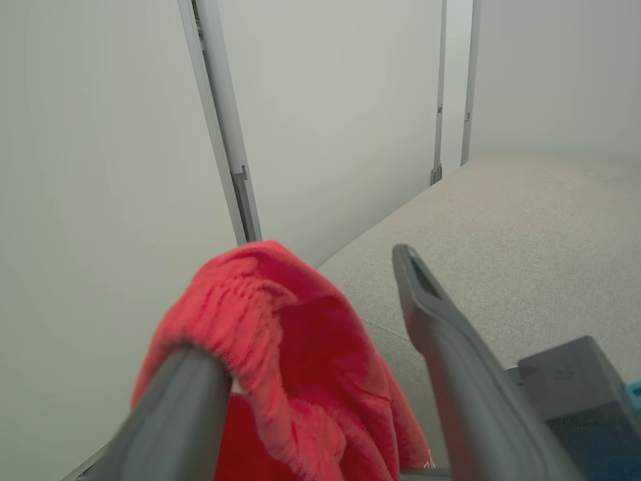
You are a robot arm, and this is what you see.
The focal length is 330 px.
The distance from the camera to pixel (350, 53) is 89.5 cm.
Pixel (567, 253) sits 53.1 cm from the camera.
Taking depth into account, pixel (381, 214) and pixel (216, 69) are 82.9 cm apart.
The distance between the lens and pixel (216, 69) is 63.4 cm.
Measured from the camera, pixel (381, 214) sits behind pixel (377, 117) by 21.0 cm.
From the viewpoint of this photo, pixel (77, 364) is 59.3 cm away.
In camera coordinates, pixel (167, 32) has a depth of 55.7 cm.
